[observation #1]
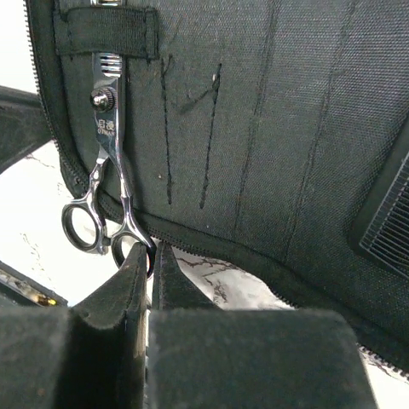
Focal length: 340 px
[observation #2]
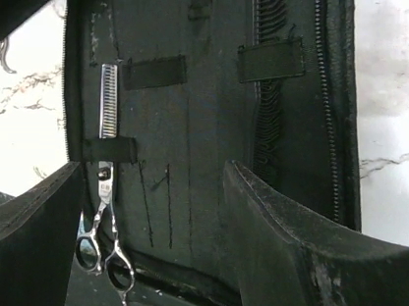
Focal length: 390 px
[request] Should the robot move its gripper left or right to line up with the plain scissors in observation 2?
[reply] Left.
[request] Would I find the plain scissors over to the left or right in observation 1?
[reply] Left.
